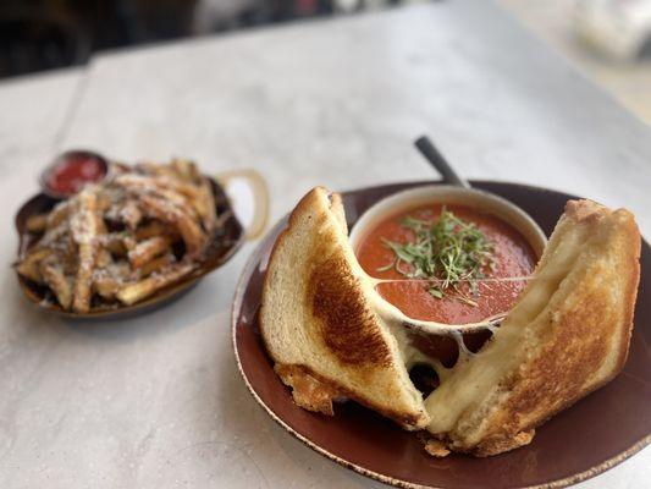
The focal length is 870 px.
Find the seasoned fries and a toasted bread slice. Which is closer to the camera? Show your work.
Seasoned fries: pixel (123, 236), depth: about 56.2 cm
Toasted bread slice: pixel (547, 338), depth: about 42.1 cm
Depths: 42.1 < 56.2
Answer: toasted bread slice
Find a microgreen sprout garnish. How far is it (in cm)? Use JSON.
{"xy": [443, 256], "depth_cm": 49.4}
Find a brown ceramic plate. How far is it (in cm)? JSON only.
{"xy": [160, 297], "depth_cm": 54.3}
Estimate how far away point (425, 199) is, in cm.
54.0
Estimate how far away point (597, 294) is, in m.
0.422
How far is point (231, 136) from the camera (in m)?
0.758
